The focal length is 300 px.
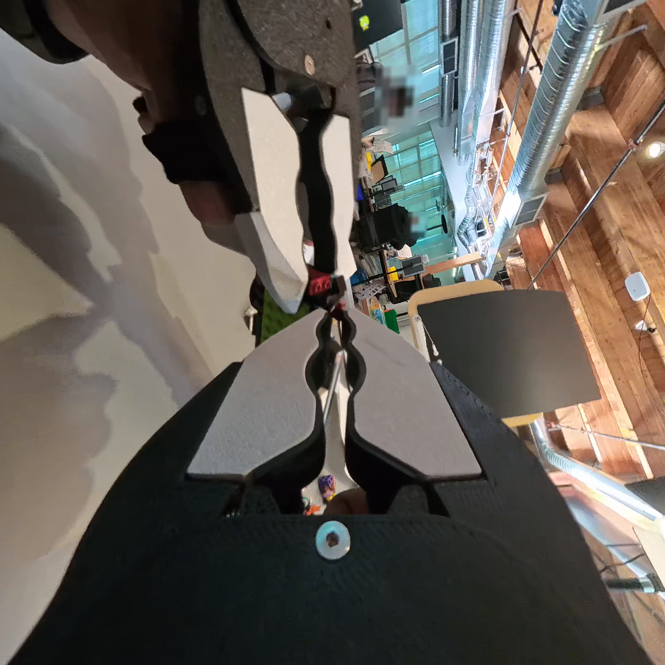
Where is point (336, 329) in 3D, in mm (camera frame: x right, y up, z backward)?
(5, 3, -322)

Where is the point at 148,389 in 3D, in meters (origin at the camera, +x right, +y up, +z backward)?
(-0.116, -0.036, -0.194)

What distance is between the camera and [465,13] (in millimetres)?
4614

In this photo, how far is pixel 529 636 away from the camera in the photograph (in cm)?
4.0

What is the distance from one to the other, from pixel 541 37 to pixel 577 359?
507.6cm

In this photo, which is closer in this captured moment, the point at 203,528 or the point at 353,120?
the point at 203,528

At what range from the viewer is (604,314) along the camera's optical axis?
3.825 meters

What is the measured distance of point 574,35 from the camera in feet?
7.330

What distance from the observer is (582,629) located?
40mm

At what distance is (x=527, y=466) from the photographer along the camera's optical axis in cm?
6.4

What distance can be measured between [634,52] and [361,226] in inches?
119.18

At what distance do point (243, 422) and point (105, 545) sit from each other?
32 mm

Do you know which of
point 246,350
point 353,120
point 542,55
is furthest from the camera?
point 542,55

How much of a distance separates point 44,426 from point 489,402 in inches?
27.37

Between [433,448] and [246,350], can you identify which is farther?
[246,350]

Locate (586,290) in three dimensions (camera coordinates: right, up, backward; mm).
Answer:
(3424, 567, -3954)

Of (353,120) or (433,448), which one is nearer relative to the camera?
(433,448)

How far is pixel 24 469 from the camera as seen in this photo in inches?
5.14

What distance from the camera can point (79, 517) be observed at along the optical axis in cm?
14.4

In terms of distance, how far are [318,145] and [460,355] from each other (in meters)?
0.625

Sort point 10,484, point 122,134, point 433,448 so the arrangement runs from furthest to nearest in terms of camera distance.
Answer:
point 122,134 > point 10,484 > point 433,448

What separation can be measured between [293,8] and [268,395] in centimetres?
14.2

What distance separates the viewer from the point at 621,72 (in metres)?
2.932
